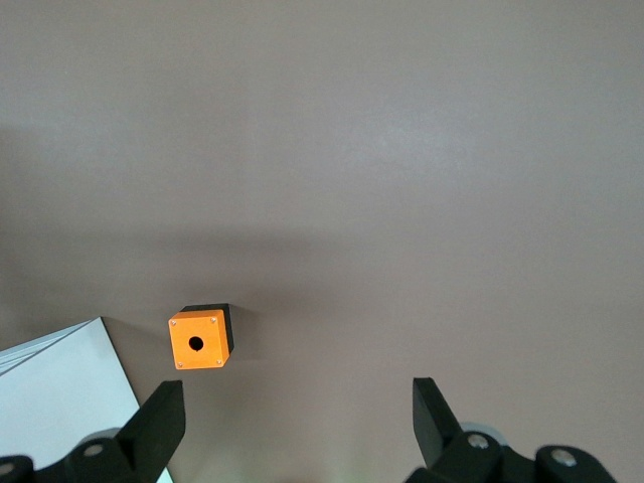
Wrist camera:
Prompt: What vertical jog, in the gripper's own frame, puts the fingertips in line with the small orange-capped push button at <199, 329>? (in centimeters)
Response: 11 cm down

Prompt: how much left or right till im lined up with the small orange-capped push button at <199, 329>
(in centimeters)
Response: 16 cm left

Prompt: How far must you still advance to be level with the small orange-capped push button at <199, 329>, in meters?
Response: 0.38 m

